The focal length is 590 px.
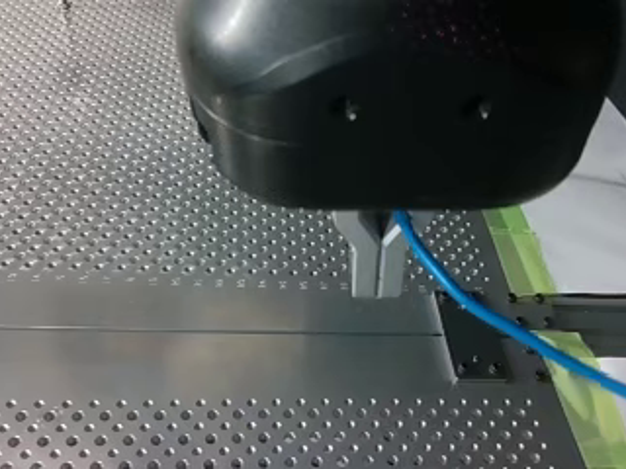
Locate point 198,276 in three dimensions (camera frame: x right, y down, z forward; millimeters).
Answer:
(-108, 40, 562)

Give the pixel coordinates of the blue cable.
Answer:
(501, 325)

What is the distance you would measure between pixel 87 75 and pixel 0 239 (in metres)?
0.287

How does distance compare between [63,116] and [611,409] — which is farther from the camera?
[63,116]

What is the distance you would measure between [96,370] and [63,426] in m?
0.050

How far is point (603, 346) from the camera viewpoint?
0.570m

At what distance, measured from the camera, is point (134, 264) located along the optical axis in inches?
22.15

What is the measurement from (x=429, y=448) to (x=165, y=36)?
668 mm

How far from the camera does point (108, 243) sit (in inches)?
22.71

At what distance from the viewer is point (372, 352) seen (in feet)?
1.727

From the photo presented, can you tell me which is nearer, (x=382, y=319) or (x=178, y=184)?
(x=382, y=319)

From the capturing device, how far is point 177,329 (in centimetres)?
51.8

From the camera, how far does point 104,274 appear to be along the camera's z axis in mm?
550

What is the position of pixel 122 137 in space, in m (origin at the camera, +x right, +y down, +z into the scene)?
(-0.216, -0.110, 0.689)

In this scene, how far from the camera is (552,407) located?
509mm

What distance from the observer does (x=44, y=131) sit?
2.226 ft

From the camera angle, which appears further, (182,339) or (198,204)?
(198,204)

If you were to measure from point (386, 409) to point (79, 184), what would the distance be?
0.387 metres
